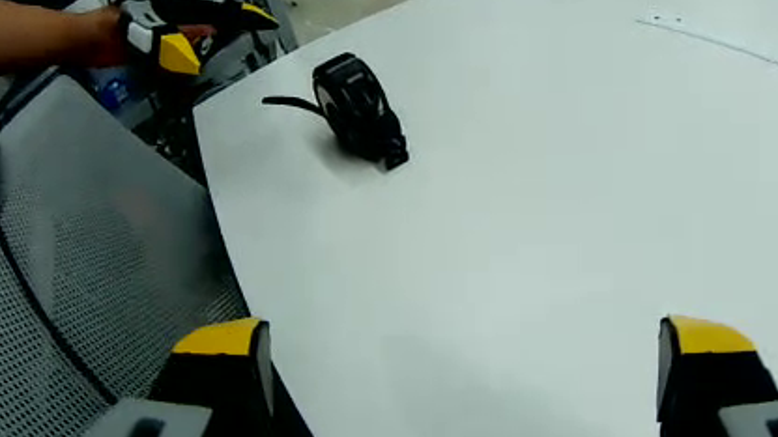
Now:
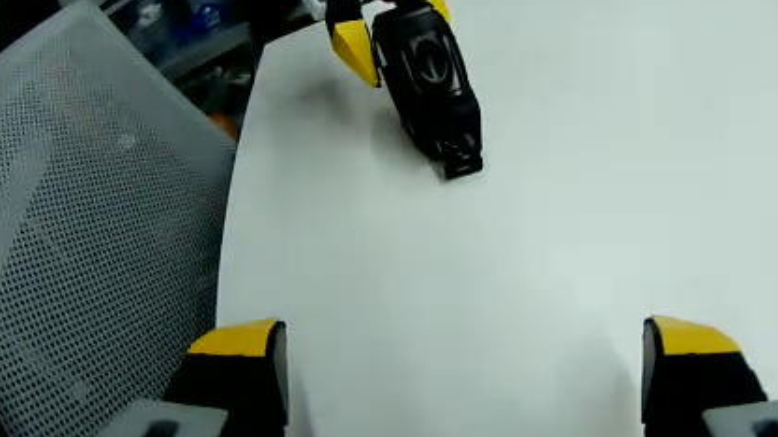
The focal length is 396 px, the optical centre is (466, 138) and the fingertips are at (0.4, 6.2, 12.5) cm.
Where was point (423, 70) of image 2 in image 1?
[361, 99]
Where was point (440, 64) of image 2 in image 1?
[371, 93]
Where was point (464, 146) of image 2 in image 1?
[394, 146]
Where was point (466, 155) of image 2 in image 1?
[396, 151]
